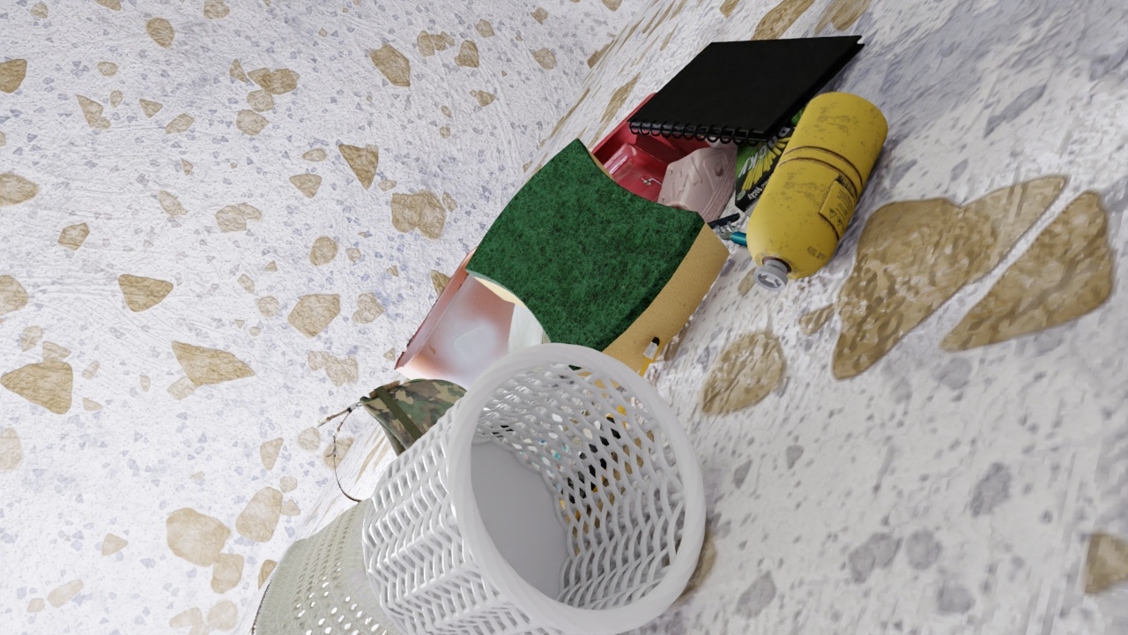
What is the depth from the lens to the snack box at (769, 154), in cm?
84.3
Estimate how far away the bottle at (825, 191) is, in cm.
63.7
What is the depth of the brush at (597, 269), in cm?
86.1
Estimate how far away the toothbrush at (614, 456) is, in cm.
75.5
